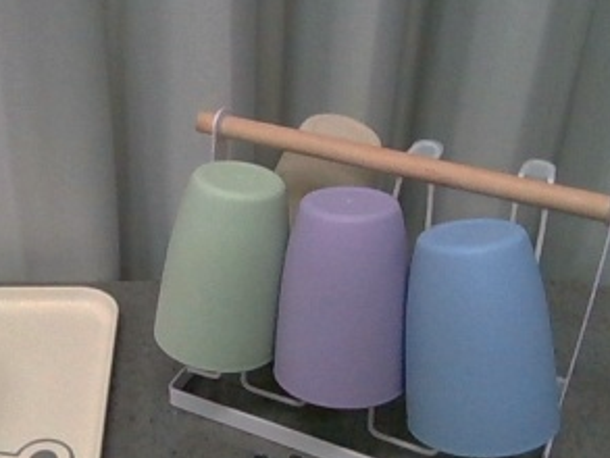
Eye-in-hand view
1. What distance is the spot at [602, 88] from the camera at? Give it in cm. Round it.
approximately 69 cm
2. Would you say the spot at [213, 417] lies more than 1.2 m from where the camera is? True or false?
false
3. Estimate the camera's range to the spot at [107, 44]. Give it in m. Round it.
approximately 0.60 m
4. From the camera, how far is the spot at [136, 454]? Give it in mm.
approximately 499 mm
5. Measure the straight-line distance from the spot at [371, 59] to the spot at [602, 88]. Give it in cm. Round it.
approximately 19 cm
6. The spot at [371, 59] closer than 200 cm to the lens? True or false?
true
